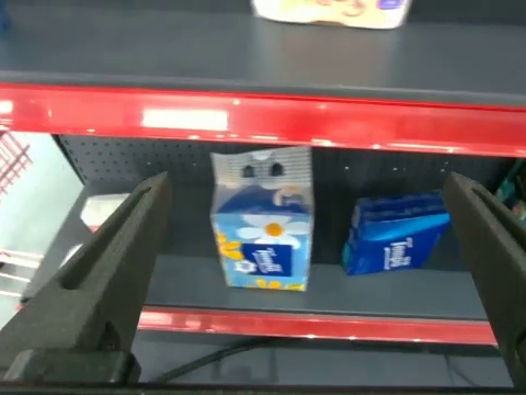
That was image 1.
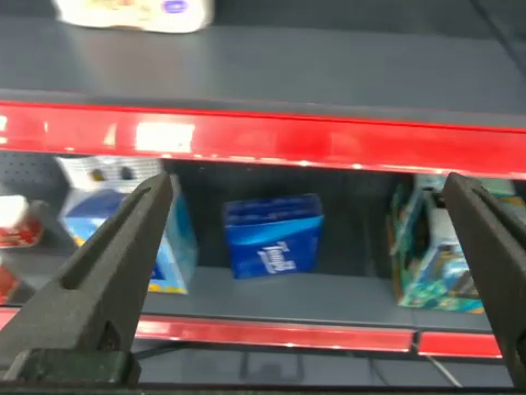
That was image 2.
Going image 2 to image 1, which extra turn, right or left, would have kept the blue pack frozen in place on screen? right
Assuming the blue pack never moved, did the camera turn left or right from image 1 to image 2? right
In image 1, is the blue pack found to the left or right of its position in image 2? right
